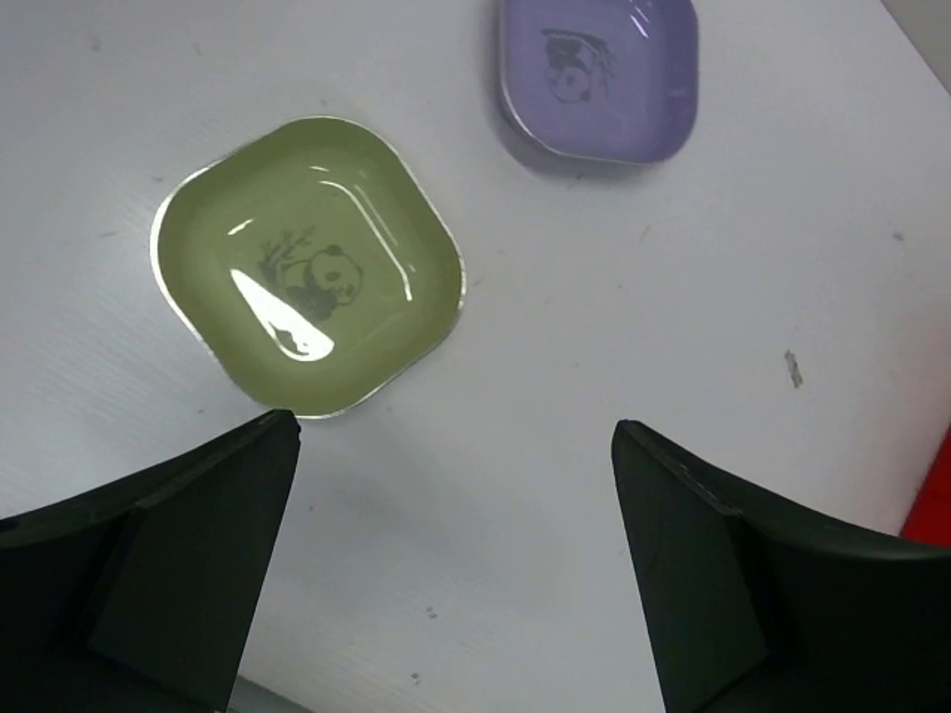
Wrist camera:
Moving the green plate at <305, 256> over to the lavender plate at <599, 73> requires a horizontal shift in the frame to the right.
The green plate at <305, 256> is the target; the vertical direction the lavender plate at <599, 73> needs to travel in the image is down.
